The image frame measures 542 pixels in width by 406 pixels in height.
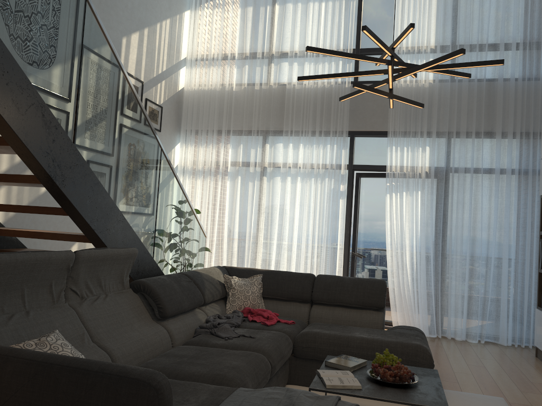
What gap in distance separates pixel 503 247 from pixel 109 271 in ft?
14.4

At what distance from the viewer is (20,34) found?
2345 mm

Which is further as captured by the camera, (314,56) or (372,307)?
(314,56)

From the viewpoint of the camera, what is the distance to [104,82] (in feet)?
9.90

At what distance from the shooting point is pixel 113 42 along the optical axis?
5.01m

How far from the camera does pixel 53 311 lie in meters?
2.39

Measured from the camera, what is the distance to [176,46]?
640cm

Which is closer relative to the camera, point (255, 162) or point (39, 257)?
point (39, 257)

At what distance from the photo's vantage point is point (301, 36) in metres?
6.13

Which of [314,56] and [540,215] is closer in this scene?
[540,215]

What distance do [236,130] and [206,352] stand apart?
3.92 meters

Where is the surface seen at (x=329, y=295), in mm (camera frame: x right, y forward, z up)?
(522, 4188, -829)

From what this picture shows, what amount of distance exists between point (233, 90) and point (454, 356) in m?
4.16

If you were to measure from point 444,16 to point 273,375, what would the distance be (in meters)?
4.78

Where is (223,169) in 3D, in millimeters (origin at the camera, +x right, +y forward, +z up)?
(-633, 6273, 442)

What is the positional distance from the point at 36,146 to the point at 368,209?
4567 mm

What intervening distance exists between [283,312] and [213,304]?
0.66 metres

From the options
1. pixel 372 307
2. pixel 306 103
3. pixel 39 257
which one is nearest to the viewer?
pixel 39 257

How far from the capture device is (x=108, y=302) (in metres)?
2.81

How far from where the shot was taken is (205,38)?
6593mm

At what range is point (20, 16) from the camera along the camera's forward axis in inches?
92.1

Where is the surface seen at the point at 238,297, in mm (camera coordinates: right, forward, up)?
(-280, 4111, -828)

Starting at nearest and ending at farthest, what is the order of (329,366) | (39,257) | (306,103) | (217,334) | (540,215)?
(39,257), (329,366), (217,334), (540,215), (306,103)
